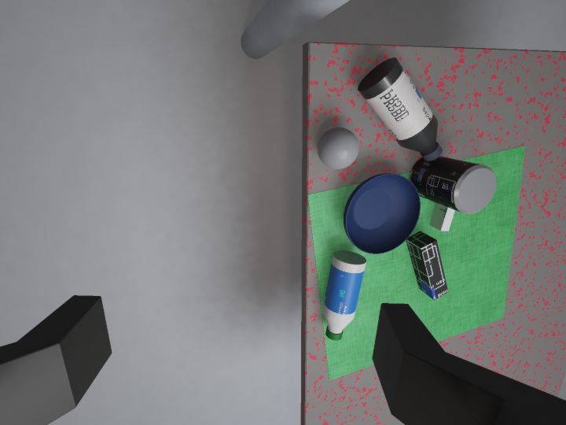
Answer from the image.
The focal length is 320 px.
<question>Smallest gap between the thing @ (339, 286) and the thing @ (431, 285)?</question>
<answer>0.100 m</answer>
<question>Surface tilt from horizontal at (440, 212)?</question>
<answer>90°</answer>
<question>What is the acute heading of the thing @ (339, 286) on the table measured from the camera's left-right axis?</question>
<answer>82°</answer>
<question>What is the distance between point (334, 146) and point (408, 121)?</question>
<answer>0.115 m</answer>
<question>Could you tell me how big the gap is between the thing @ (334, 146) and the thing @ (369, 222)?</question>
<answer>0.040 m</answer>
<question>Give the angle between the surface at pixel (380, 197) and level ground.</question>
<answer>0°</answer>
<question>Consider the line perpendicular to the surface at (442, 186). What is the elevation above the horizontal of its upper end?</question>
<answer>0°</answer>
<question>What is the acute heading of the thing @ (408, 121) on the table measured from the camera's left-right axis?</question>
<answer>45°</answer>
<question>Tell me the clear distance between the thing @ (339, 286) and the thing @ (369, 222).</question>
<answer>0.012 m</answer>
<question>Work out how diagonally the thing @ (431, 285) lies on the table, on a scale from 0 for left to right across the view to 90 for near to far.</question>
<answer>67°</answer>
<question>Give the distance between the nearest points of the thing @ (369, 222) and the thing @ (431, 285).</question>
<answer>0.032 m</answer>
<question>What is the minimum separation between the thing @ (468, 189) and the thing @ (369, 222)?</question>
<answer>0.008 m</answer>
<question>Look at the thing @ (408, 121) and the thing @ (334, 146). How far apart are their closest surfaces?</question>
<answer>0.047 m</answer>
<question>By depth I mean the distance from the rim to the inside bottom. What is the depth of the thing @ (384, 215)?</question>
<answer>0.035 m</answer>
